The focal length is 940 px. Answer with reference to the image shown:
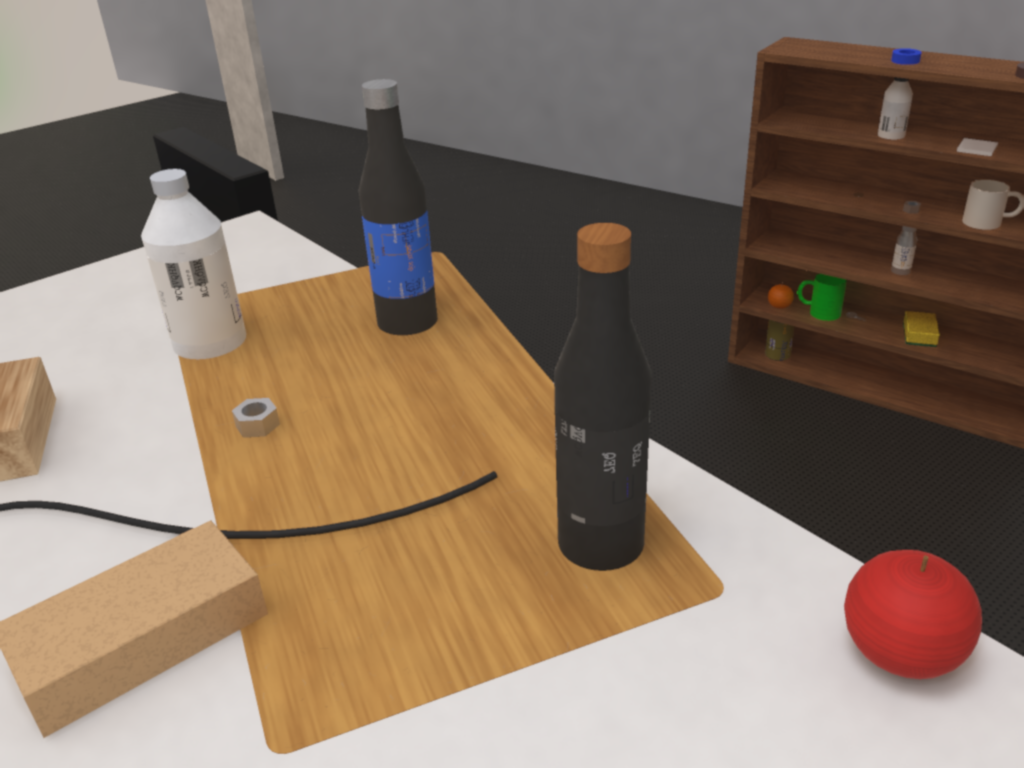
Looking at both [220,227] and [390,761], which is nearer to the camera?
[390,761]

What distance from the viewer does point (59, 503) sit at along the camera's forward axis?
0.707 metres

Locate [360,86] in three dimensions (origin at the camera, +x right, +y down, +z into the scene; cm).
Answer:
(-67.8, -133.0, 421.8)

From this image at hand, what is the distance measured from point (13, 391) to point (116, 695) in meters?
0.322

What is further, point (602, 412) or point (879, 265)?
point (879, 265)

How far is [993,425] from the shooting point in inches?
87.39

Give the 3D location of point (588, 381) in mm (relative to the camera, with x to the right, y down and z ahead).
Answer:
(45, -1, 555)

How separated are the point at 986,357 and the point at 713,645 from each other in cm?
188.6

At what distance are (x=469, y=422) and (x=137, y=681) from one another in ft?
1.059

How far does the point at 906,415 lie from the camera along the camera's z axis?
7.537 ft

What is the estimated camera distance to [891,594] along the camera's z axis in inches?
20.53

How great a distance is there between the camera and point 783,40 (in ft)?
7.122

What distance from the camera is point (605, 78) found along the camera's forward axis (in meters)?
3.481

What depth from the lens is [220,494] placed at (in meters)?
0.717

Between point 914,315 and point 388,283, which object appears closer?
point 388,283

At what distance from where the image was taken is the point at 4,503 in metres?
0.710

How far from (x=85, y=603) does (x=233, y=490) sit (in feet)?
0.528
